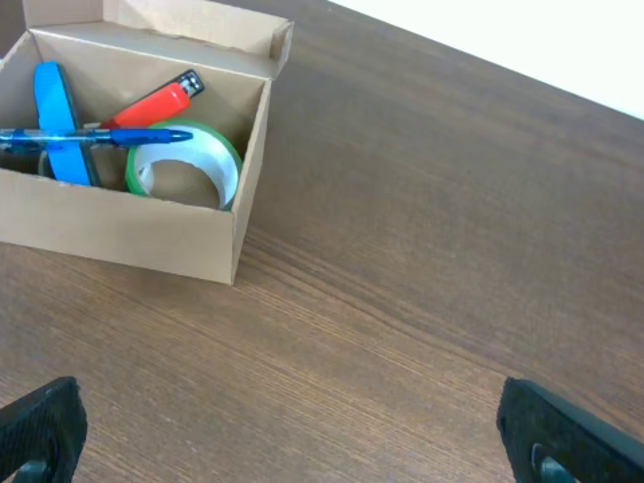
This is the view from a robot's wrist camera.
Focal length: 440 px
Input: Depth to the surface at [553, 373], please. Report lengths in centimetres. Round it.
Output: 37 cm
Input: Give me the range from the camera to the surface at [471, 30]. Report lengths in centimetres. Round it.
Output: 58 cm
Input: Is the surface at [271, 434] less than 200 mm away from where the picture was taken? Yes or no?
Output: no
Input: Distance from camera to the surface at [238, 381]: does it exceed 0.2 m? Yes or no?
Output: yes
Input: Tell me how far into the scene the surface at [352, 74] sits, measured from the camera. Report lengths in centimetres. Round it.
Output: 53 cm
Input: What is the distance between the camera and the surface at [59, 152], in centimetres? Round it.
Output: 29 cm
